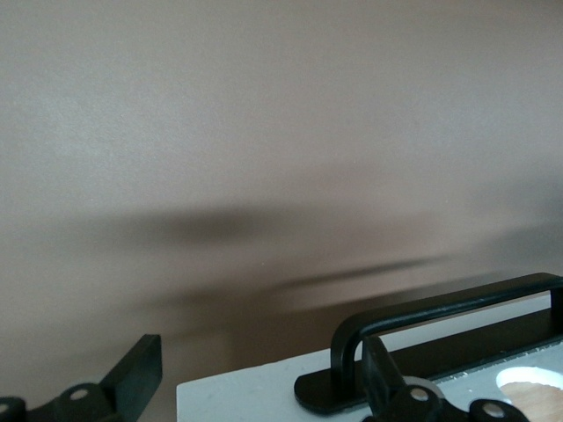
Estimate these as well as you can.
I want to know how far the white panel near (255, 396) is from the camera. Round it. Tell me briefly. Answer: Estimated at 7 inches.
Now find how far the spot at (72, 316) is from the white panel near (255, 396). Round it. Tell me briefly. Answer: About 6 inches.
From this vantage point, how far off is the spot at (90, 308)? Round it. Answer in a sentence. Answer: Its depth is about 10 inches.
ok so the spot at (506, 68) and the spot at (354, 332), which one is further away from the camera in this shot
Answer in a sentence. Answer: The spot at (506, 68), it's more distant.
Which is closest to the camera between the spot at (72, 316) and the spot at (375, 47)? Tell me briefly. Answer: Looks like the spot at (72, 316).
